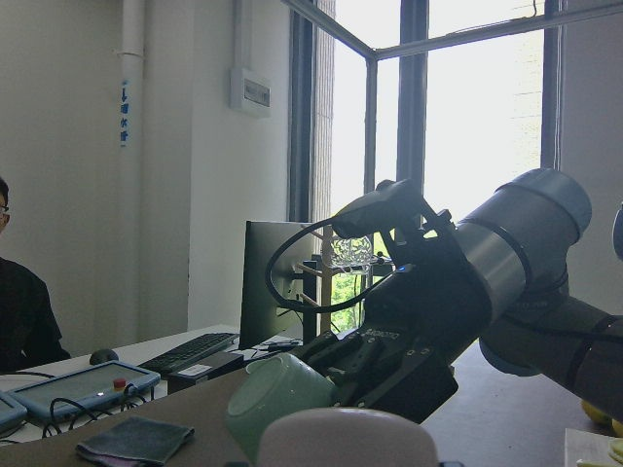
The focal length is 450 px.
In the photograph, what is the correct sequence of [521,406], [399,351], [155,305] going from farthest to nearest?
[155,305] > [521,406] > [399,351]

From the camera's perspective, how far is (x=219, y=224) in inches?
104.26

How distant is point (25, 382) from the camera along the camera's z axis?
1154 mm

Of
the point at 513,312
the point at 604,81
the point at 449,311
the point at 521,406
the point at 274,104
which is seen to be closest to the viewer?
the point at 449,311

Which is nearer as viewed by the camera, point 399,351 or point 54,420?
point 399,351

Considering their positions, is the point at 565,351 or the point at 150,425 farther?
the point at 150,425

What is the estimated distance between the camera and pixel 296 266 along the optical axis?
4.507 ft

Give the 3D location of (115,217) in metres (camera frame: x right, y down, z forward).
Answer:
(-1.129, -0.108, 2.600)

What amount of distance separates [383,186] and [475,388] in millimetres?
769

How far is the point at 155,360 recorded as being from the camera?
4.409 feet

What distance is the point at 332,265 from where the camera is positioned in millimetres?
1052

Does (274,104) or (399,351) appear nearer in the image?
(399,351)

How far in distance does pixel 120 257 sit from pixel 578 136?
2.461 meters

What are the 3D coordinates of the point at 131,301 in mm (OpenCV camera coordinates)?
(-1026, 370, 2579)

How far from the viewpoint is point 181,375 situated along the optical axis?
1103mm

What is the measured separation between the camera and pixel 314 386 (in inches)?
10.73

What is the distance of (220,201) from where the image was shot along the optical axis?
2652 millimetres

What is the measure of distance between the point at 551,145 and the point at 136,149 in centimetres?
225.9

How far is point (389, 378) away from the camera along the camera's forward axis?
26.6 centimetres

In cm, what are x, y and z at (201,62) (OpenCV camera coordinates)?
(-60.9, -95.3, 248.6)

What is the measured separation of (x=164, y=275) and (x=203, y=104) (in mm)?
979

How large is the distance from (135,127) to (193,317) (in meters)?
1.119

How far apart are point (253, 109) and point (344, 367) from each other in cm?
268.3
